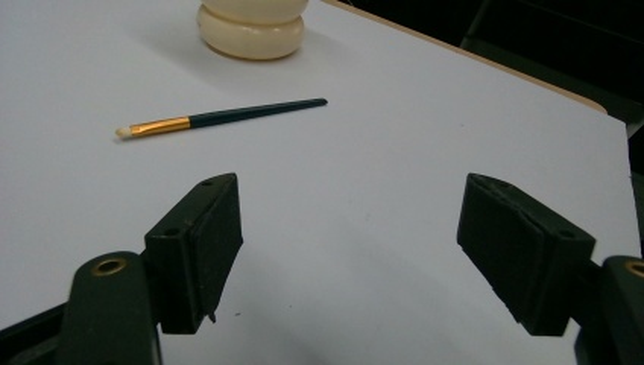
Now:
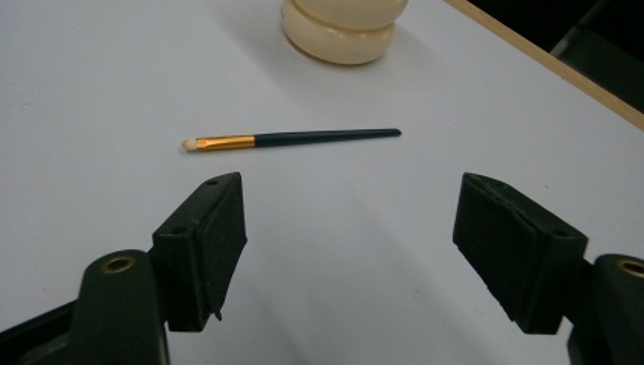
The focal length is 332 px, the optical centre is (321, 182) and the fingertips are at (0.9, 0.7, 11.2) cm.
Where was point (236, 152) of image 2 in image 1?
[172, 135]
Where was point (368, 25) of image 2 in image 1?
[279, 18]
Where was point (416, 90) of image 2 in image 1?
[335, 72]
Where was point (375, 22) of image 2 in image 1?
[285, 15]
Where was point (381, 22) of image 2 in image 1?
[290, 14]
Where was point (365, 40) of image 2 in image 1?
[279, 33]
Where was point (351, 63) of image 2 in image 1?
[271, 57]
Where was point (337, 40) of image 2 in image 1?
[254, 36]
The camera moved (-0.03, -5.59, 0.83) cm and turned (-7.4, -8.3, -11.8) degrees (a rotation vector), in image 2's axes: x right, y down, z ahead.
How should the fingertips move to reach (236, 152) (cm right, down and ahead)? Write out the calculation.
Match in image 1: (172, 135)
Lens distortion: small
Corrected for the turn = (172, 135) rotated by (7.4, 8.3, 11.8) degrees = (239, 70)
Parallax in y = 70 − 152 = -82 px
Pixels from centre = 70 − 182 = -112 px
Depth = (focal length × move down − pixels from centre × move ahead) ÷ parallax = (332 × (-5.59) − (-112) × 0.83) ÷ (-82) = (-1855.88 − (-92.96)) ÷ (-82) = -1762.92 ÷ (-82) = 21.5 cm
Right of the camera = (x − centre x) × depth ÷ focal length = (236 − 321) × 21.5 ÷ 332 = -5.5 cm
Down from the camera = (y − centre y) × depth ÷ focal length = (152 − 182) × 21.5 ÷ 332 = -1.9 cm
From the fingertips = (right, down, depth) − fingertips = (-5.5, -1.9, 21.5) − (0.9, 0.7, 11.2) = (-6.4, -2.6, 10.3) cm
Would the fingertips close on that exact spot? no
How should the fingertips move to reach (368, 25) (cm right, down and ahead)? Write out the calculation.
Match in image 1: (279, 18)
Lens distortion: small
Corrected for the turn = (279, 18) rotated by (7.4, 8.3, 11.8) degrees = (367, -40)
Parallax in y = -40 − 25 = -65 px
Pixels from centre = -40 − 182 = -222 px
Depth = (focal length × move down − pixels from centre × move ahead) ÷ parallax = (332 × (-5.59) − (-222) × 0.83) ÷ (-65) = (-1855.88 − (-184.26)) ÷ (-65) = -1671.62 ÷ (-65) = 25.7 cm
Right of the camera = (x − centre x) × depth ÷ focal length = (368 − 321) × 25.7 ÷ 332 = 3.6 cm
Down from the camera = (y − centre y) × depth ÷ focal length = (25 − 182) × 25.7 ÷ 332 = -12.2 cm
From the fingertips = (right, down, depth) − fingertips = (3.6, -12.2, 25.7) − (0.9, 0.7, 11.2) = (2.7, -12.9, 14.5) cm
Would the fingertips close on that exact spot? no
